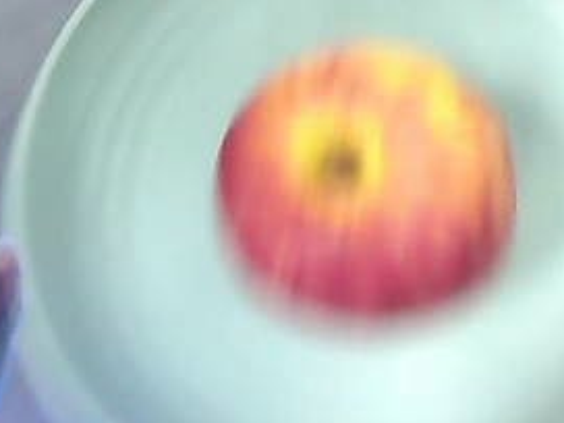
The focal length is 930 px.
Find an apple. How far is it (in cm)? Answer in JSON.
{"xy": [363, 162], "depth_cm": 20.1}
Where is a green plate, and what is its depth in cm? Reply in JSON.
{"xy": [502, 417], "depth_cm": 24.2}
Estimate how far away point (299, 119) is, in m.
0.208
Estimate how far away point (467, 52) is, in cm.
27.9
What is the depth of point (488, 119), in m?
0.210
